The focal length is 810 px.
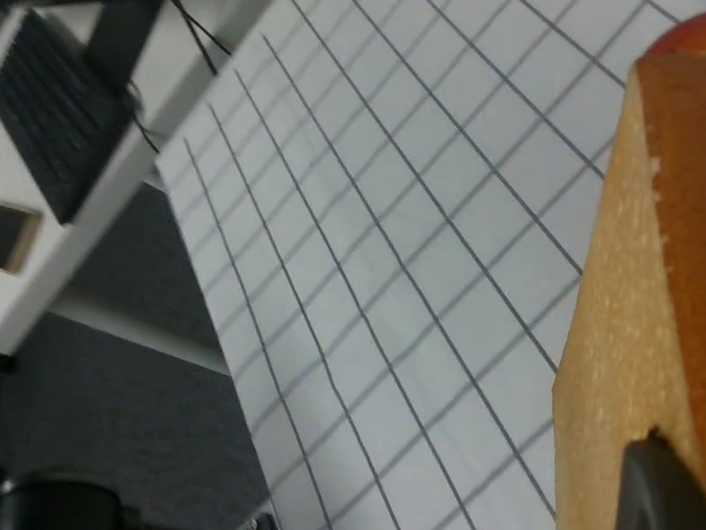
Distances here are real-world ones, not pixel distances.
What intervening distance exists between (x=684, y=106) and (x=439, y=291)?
1.164 feet

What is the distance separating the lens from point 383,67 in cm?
60.5

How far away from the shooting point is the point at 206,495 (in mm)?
1553

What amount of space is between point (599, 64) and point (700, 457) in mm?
407

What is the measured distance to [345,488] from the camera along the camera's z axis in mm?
470

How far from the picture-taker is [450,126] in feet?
1.74

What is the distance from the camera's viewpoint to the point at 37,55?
986 millimetres

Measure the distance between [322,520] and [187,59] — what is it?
490 mm

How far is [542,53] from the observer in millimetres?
497

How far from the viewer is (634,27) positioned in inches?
17.91

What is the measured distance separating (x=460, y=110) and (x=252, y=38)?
0.31 metres

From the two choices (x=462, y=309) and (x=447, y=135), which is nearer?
(x=462, y=309)

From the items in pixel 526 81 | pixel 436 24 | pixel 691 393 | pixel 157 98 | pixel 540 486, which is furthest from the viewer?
pixel 157 98

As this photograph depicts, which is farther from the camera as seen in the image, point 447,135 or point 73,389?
point 73,389

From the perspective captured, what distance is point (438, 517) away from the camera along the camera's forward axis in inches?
16.41

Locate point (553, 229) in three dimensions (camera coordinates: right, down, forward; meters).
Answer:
(0.109, -0.019, 0.439)

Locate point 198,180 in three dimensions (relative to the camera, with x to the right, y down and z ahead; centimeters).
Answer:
(-13.6, -7.4, 72.7)

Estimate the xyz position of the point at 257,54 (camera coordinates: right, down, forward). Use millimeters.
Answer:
(-85, -189, 745)

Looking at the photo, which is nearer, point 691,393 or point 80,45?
point 691,393

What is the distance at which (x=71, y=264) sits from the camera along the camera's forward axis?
2.685 ft

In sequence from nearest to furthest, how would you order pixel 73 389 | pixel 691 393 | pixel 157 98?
pixel 691 393 < pixel 157 98 < pixel 73 389

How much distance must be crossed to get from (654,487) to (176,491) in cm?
163.3

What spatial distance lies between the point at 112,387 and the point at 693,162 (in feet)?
6.39
